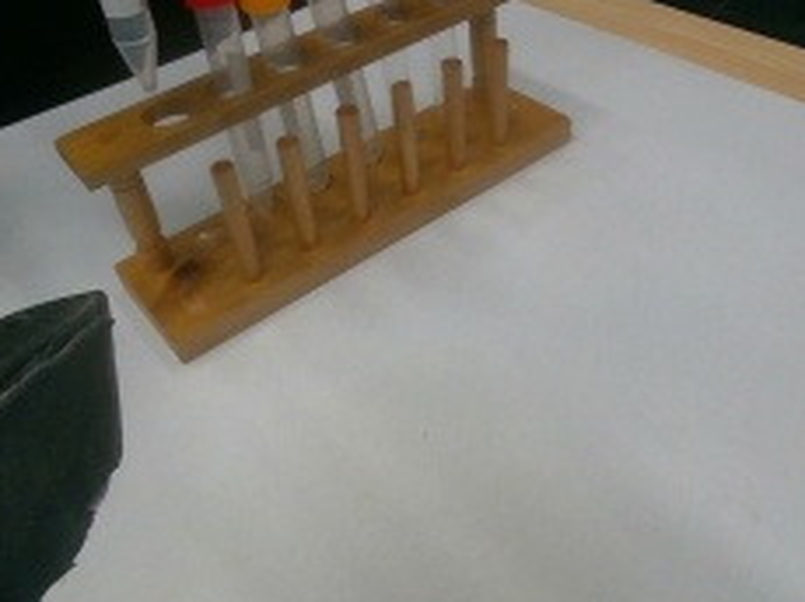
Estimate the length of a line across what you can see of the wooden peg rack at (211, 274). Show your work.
Physical span ~ 20.1 cm
Opposite edges: (135, 243), (506, 63)
Apparent span = sqrt((506 - 135)**2 + (243 - 63)**2) = 412 px
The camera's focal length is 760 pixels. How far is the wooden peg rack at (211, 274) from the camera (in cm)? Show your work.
Depth = focal length * physical span / apparent span = 760 * 20.1 / 412 = 37.1 cm
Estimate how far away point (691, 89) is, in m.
0.451
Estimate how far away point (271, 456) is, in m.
0.286
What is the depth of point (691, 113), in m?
0.432
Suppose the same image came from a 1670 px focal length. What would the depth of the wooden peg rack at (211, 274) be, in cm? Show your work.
Depth = focal length * physical span / apparent span = 1670 * 20.1 / 412 = 81.5 cm
